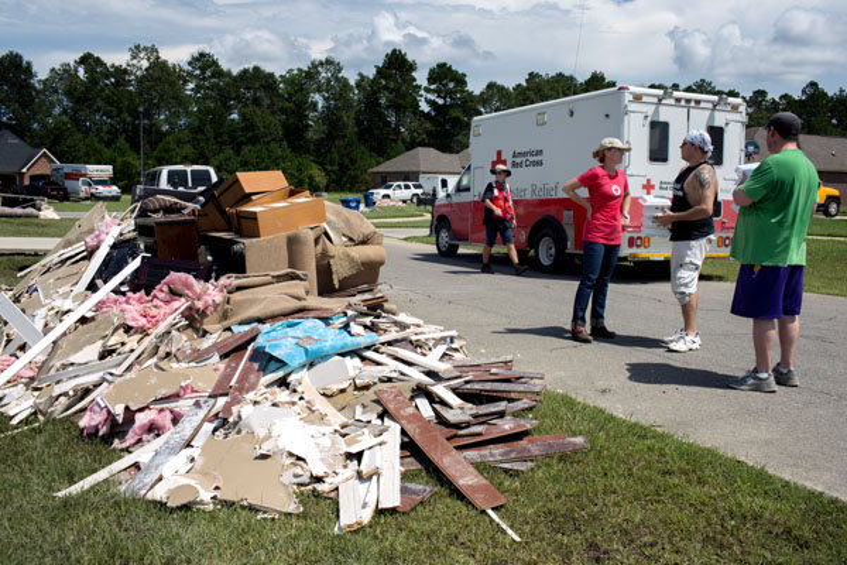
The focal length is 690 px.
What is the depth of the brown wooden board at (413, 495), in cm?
374.6
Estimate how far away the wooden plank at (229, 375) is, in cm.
506.6
